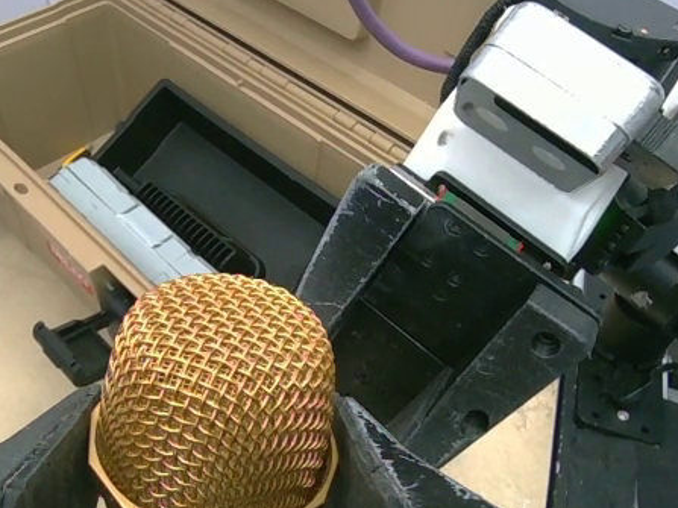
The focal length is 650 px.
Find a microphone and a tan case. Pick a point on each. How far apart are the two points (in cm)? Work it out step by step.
Microphone: pixel (213, 449), depth: about 11.0 cm
Tan case: pixel (226, 20), depth: about 60.3 cm
Difference in the image plane: about 28.7 cm
Depth difference = 60.3 - 11.0 = 49.3 cm
Distance = sqrt(difference in the image plane^2 + depth difference^2) = sqrt(28.7^2 + 49.3^2) = 57.0 cm
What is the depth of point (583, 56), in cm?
15.3
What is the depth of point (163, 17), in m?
0.641
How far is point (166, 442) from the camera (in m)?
0.111
